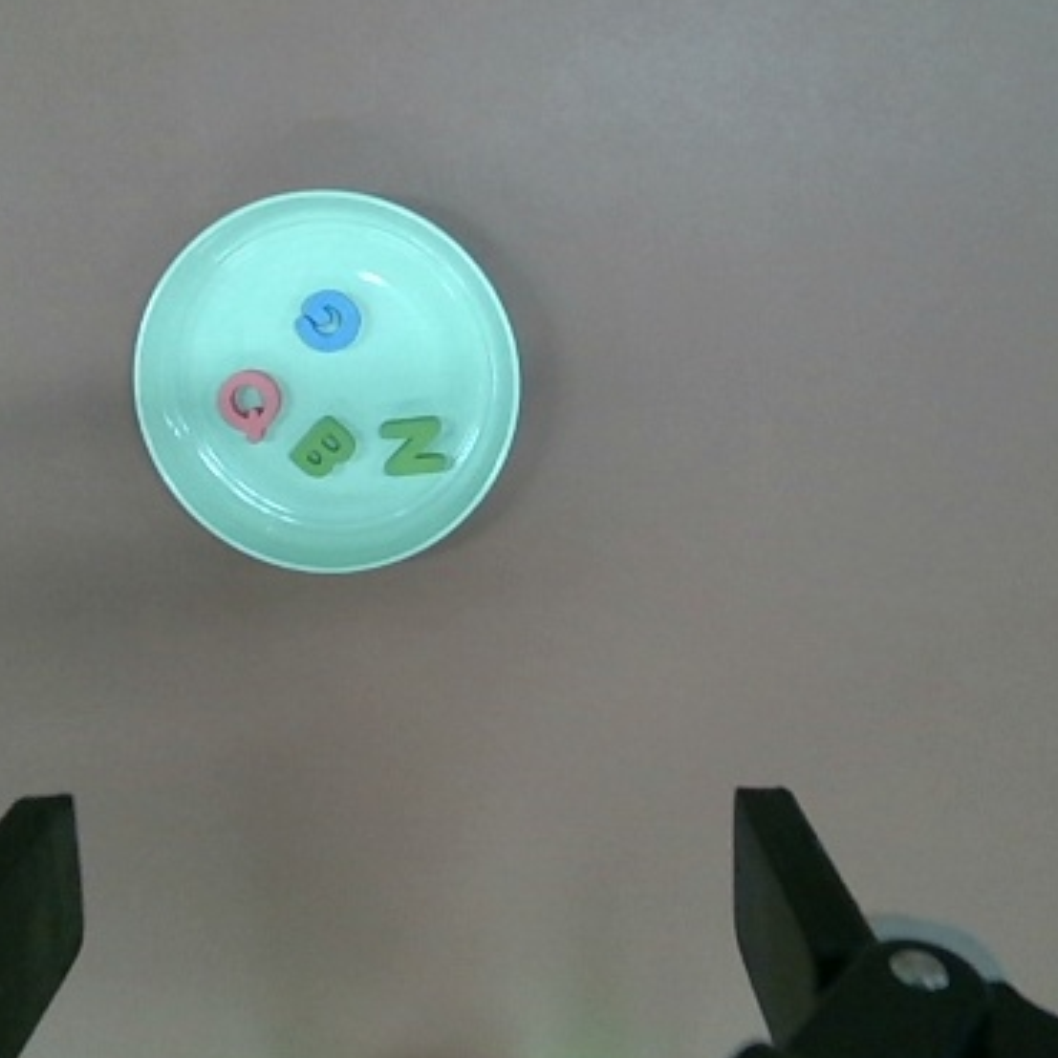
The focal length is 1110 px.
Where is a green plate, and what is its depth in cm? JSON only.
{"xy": [322, 345], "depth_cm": 58.4}
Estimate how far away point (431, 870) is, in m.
0.64
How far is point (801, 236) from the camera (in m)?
0.57
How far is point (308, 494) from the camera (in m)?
0.60
